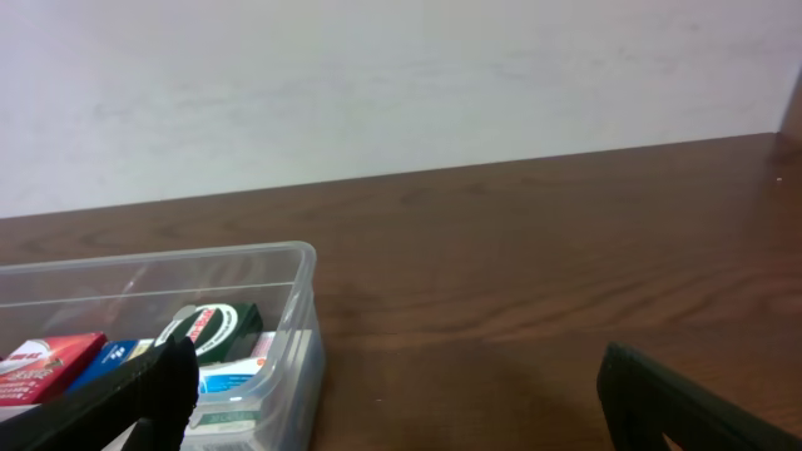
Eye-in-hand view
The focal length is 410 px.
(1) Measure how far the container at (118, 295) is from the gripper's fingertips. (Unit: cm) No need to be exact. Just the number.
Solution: 31
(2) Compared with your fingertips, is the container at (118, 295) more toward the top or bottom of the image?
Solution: top
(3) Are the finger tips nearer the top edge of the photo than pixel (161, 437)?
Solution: yes
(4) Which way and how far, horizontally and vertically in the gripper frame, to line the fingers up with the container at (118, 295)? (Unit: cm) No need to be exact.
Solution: 22 left; 11 down
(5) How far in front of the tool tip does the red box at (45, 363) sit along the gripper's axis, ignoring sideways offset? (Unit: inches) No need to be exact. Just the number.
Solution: 6
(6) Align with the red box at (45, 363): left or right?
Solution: left
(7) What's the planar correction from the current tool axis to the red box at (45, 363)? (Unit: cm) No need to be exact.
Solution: 26 left; 14 down
